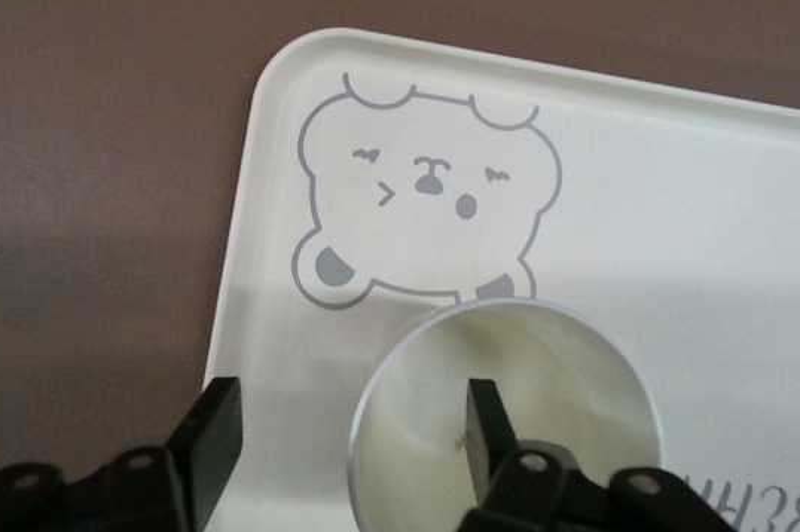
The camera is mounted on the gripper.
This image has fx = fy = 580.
Q1. Is the white cup on the gripper's line, within 5 cm? Reply YES or NO.
A1. NO.

Q2. How far should you strafe to line up with the tray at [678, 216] (centimetres)?
A2. Right 12.7 cm.

Q3. Along the gripper's own up/down axis, how far is the tray from the gripper's pointing line (centimetres)?
A3. Up 5.3 cm.

Q4. What's the forward offset of the white cup from the fingertips along the tool axis (centimetres)?
A4. 2.3 cm.

Q5. How far past the fingertips, in the pointing direction, is the tray (centimetres)?
A5. 7.2 cm.

